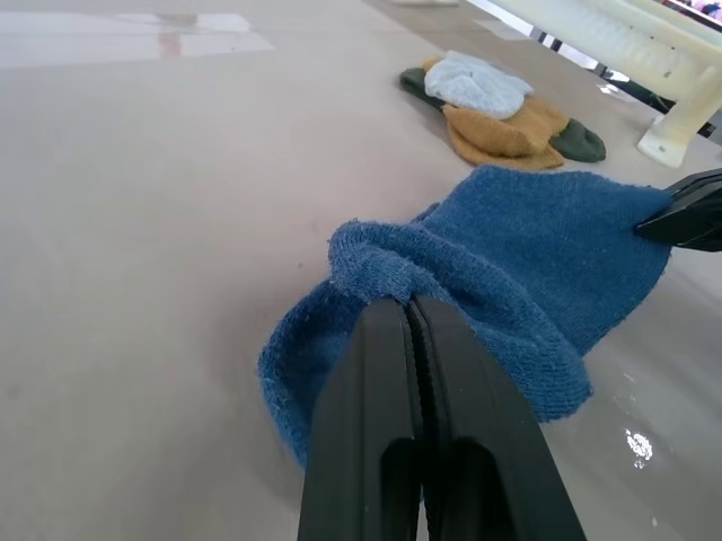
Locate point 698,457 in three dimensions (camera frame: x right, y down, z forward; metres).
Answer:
(0.131, 0.072, 0.171)

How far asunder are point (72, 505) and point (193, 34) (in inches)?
11.93

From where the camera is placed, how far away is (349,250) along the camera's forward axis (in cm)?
11.1

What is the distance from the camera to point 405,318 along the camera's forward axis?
0.282 ft

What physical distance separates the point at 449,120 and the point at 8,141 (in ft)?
0.802

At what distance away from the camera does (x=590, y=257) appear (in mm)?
187

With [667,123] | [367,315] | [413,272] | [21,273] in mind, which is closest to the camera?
[367,315]

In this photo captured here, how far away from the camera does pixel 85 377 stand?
120 mm

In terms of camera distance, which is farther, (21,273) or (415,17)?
(415,17)

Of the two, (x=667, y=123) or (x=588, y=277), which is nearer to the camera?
(x=588, y=277)

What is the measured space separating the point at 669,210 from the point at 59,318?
0.766ft

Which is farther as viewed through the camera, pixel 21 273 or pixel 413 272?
pixel 21 273

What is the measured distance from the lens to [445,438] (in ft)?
0.200

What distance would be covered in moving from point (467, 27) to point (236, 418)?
0.595 m

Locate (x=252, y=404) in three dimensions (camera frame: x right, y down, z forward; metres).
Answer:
(-0.032, 0.038, 0.128)

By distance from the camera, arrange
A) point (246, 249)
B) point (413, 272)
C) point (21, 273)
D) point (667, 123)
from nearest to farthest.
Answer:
point (413, 272), point (21, 273), point (246, 249), point (667, 123)

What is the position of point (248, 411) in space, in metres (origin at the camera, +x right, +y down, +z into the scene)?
(-0.033, 0.040, 0.126)

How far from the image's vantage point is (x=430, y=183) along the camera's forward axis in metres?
0.255

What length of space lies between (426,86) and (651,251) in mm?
198

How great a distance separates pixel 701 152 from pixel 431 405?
0.572 m

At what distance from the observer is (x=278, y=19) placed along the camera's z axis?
1.222 ft

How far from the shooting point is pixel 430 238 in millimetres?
126

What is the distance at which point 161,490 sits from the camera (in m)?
0.107
